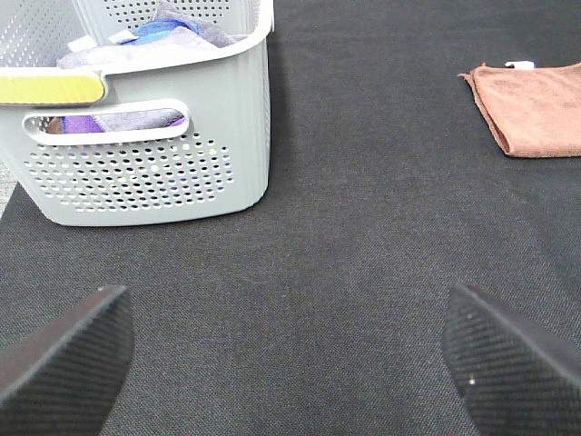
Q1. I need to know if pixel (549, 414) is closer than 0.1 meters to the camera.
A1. Yes.

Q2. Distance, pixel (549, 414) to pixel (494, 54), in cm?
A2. Best guess: 61.5 centimeters.

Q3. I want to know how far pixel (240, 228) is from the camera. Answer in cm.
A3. Pixel (240, 228) sits about 42.9 centimeters away.

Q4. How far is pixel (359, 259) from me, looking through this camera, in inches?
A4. 15.9 inches from the camera.

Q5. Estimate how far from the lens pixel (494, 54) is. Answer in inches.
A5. 23.7 inches from the camera.

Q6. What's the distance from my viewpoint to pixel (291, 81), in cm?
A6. About 58.2 centimeters.

